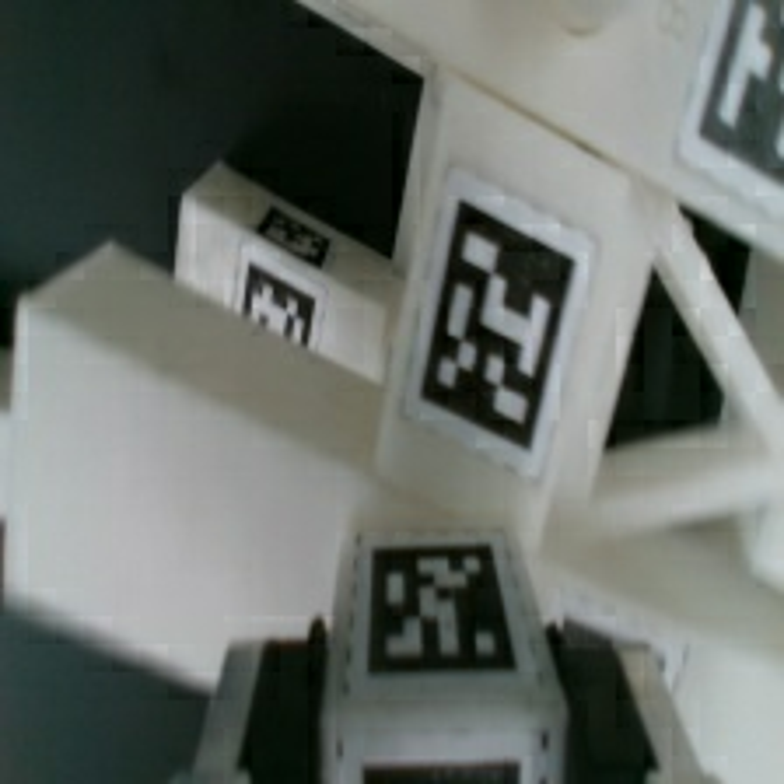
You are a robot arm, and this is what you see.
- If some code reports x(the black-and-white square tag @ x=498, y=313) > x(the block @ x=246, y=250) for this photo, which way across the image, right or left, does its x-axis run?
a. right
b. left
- a. right
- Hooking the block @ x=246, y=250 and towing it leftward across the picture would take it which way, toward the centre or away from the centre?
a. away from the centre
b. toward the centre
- a. away from the centre
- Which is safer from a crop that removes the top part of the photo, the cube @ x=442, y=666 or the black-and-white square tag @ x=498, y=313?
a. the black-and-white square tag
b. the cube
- b. the cube
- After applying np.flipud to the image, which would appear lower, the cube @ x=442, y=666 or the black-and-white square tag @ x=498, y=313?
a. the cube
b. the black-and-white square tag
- b. the black-and-white square tag
